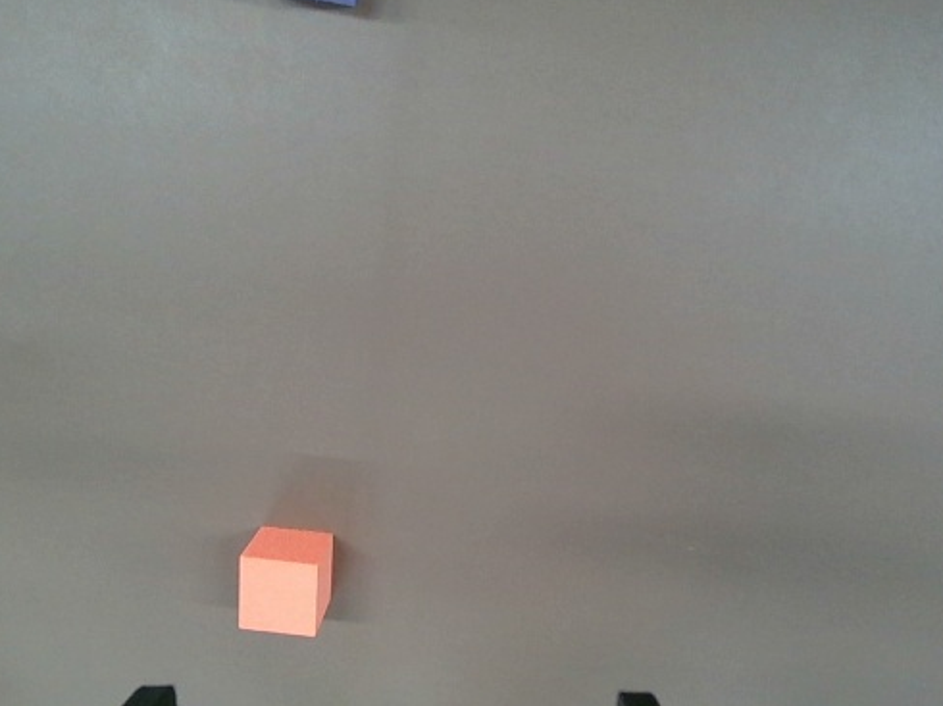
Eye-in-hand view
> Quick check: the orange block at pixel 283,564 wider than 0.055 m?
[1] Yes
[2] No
[1] Yes
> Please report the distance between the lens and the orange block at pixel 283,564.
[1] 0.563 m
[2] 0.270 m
[1] 0.563 m
